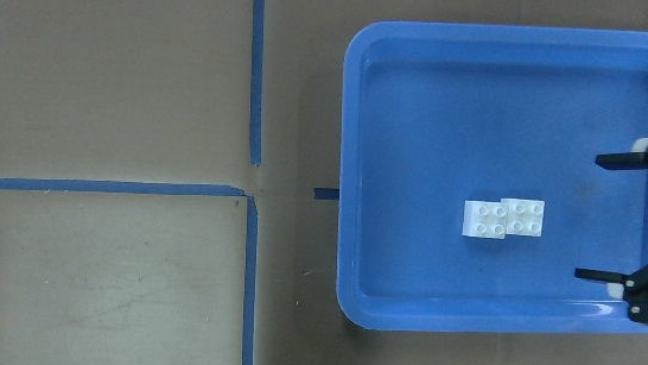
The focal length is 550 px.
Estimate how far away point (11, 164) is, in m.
0.498
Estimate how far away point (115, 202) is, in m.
0.503
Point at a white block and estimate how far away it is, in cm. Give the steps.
Position in the image: (483, 218)
Opposite edges: (464, 218), (505, 221)
Size in pixels = sqrt((505 - 464)^2 + (221 - 218)^2) = 41 px
Actual size: about 3.6 cm
Depth = focal length * actual size / size in pixels = 550 * 3.6 / 41 = 48.3 cm
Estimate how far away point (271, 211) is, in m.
0.508
